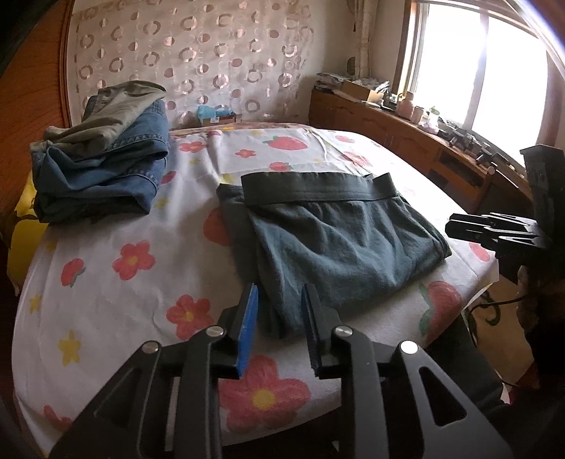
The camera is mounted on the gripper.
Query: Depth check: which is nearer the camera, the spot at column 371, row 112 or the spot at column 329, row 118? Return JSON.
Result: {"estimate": "spot at column 371, row 112"}
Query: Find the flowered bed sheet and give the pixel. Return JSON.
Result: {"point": [117, 282]}
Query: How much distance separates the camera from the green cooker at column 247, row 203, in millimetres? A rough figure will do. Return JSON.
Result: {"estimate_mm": null}
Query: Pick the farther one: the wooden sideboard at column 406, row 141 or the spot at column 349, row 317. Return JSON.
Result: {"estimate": "wooden sideboard at column 406, row 141"}
